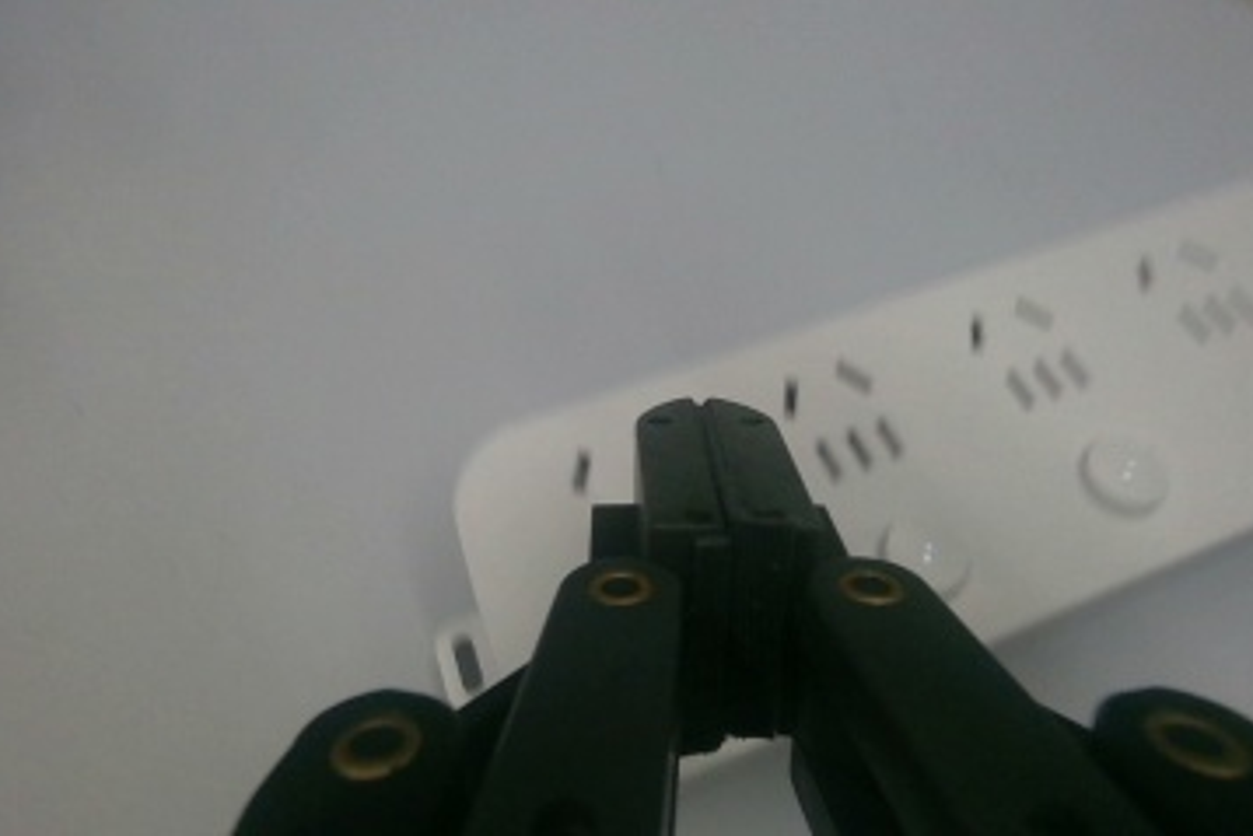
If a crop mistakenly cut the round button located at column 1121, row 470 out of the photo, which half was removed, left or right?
right
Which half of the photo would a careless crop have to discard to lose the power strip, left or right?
right
